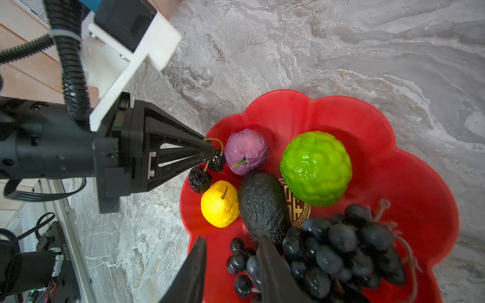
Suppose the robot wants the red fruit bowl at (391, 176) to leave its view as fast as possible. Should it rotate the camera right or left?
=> left
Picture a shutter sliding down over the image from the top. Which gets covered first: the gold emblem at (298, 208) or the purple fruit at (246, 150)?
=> the purple fruit
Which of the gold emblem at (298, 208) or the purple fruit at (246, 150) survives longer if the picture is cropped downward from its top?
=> the gold emblem
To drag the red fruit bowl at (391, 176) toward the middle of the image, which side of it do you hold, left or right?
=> left
